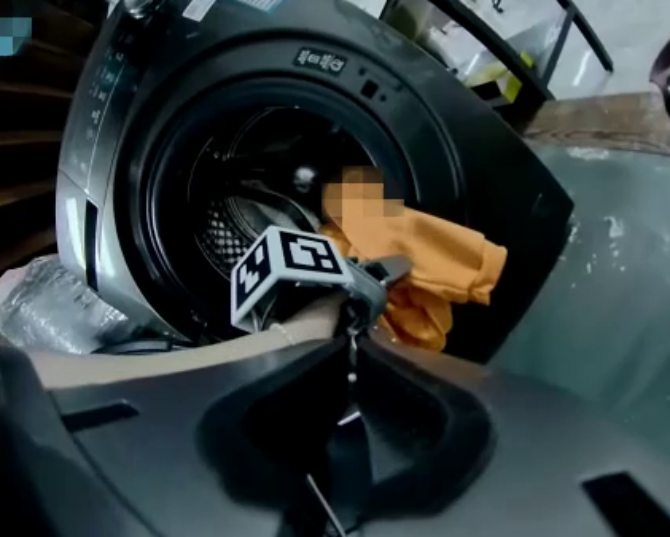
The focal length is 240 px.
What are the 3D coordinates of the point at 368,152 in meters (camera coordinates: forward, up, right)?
(0.272, 0.144, 0.040)

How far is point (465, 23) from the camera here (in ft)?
1.175

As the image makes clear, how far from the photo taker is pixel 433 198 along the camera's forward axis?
289 millimetres

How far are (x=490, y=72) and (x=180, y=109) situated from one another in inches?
34.16

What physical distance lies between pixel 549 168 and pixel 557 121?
0.158 m

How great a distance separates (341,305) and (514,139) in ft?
1.079

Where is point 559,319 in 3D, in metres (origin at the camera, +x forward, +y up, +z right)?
(0.327, -0.109, 0.390)

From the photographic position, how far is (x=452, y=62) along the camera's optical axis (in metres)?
0.742

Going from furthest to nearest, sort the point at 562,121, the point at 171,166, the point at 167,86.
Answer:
the point at 562,121 > the point at 171,166 > the point at 167,86

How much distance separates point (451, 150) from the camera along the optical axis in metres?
0.256

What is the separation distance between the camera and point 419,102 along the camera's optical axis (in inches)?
9.02

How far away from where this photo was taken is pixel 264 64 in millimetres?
206

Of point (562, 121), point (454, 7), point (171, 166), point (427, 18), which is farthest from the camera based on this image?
point (427, 18)

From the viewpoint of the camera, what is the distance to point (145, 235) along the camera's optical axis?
0.969 feet

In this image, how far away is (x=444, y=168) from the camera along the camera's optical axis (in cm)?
26.8

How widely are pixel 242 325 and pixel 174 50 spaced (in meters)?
0.311

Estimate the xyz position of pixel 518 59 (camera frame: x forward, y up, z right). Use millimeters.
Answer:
(388, 551, 500)

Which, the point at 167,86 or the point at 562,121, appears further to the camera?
the point at 562,121

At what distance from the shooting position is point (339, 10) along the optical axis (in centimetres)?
17.4

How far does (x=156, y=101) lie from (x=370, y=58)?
0.860 feet

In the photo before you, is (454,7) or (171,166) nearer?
(171,166)

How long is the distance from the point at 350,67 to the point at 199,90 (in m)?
0.181
